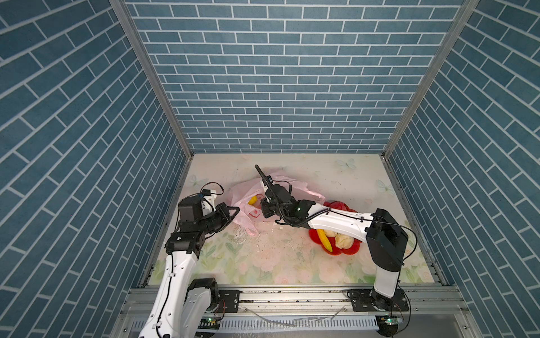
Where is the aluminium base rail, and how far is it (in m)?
(241, 311), 0.737 m
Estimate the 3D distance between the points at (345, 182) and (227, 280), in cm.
73.7
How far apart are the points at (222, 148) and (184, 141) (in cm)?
21.0
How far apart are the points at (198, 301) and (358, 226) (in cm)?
48.6
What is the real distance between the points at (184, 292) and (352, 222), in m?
0.43
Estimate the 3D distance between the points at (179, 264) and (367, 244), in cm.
44.2
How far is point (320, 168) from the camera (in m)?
1.17
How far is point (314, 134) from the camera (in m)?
1.16
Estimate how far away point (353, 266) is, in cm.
83.4
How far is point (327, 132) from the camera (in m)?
1.15
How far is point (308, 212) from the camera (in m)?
0.61
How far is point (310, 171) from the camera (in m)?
1.16
